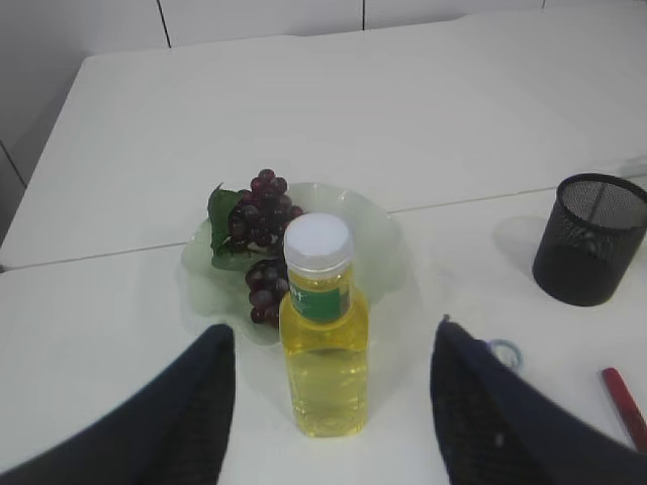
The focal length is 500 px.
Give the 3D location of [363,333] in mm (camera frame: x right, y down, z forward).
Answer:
(26, 71, 327)

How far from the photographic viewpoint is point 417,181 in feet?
2.115

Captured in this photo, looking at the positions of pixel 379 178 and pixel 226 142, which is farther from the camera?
pixel 226 142

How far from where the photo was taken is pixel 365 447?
15.67 inches

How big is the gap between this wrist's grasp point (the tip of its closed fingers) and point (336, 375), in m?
0.232

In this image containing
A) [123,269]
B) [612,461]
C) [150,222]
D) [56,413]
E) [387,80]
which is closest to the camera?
[612,461]

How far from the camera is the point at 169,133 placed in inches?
29.71

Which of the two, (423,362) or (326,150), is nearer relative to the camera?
(423,362)

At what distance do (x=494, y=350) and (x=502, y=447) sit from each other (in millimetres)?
408

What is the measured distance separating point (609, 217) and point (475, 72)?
451 mm

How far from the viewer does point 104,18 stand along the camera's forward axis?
94.2cm

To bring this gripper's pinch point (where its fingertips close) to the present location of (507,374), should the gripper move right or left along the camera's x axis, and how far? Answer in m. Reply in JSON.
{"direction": "right", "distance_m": 0.032}

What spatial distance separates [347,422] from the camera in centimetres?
39.0

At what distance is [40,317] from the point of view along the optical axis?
0.508 metres

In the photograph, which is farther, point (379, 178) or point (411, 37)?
point (411, 37)

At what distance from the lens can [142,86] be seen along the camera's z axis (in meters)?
0.871

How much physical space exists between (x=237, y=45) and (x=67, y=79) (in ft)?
1.150

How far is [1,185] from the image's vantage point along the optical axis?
1157 mm

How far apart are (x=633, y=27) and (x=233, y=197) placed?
0.908 meters

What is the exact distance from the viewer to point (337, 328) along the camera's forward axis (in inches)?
12.49

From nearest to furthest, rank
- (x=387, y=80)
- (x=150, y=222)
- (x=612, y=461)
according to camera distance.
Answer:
(x=612, y=461)
(x=150, y=222)
(x=387, y=80)

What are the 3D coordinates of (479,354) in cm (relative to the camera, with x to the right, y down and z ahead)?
(3.1, 2.5, 10.0)

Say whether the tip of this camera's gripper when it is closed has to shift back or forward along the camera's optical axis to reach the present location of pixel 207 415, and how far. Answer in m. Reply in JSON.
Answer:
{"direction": "back", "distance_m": 0.024}

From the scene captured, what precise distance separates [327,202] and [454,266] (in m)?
0.154

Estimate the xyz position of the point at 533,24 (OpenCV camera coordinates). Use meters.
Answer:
(0.415, -0.401, 0.996)

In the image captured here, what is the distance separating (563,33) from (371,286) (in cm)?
75.8

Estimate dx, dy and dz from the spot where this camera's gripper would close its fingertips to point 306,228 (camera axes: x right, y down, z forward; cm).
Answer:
(-1.3, -3.0, 17.0)
